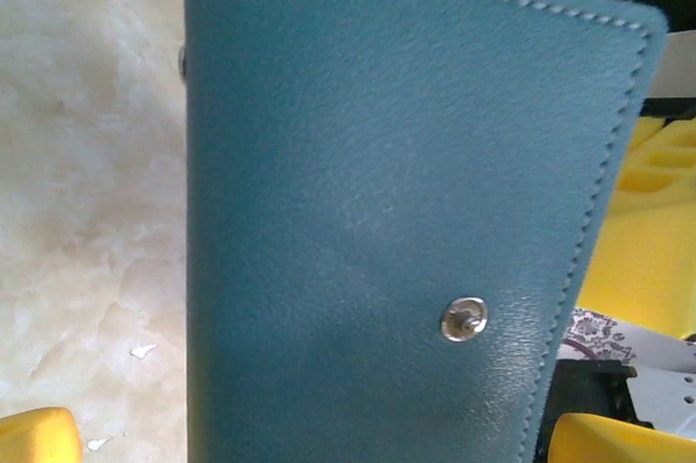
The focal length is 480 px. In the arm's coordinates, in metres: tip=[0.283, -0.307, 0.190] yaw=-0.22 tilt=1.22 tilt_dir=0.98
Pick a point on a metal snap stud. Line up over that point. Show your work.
Metal snap stud: pixel (463, 320)
Where the gripper would land: (314, 436)
Offset right in the picture: about -0.007 m (measured in the arm's xy plane; from this camera angle, the point appears right of the landing spot)
Offset up in the picture: about 0.009 m
Picture right, in the arm's axes = (cos(yaw), sin(yaw)) = (cos(-0.22), sin(-0.22)) = (0.976, -0.218)
Picture up, in the arm's axes = (-sin(yaw), cos(yaw)) = (0.218, 0.976)
Move = offset right * picture right + offset up * picture up = -0.007 * (0.976, -0.218) + 0.009 * (0.218, 0.976) = (-0.005, 0.010) m
Goal = tip + move = (0.283, -0.307) + (-0.005, 0.010) = (0.278, -0.297) m
Distance to move = sqrt((-0.005)^2 + 0.010^2) = 0.011 m
Already lined up (within 0.02 m)? 0.011 < 0.02, so yes
